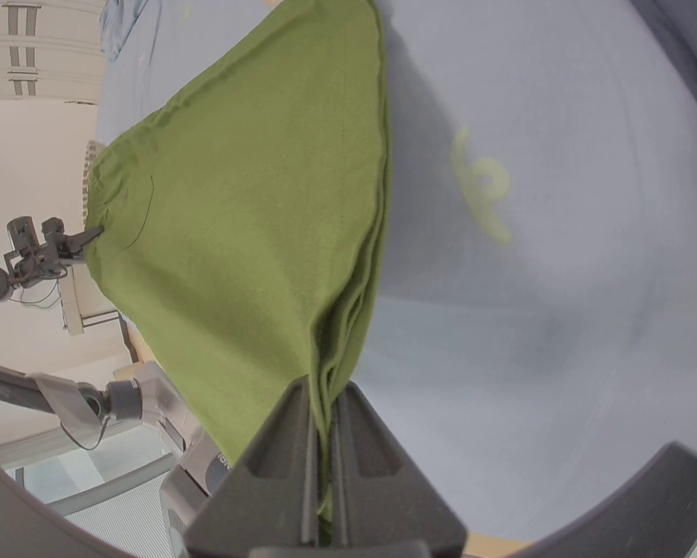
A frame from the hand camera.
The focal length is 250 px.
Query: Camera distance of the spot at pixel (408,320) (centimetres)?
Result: About 13.1cm
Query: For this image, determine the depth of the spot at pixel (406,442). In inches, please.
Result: About 5.7in
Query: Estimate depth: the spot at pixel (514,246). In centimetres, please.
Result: About 9.8cm
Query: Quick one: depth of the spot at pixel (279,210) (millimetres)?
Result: About 144mm
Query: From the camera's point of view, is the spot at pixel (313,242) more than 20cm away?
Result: No
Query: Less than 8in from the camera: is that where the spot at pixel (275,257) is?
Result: Yes
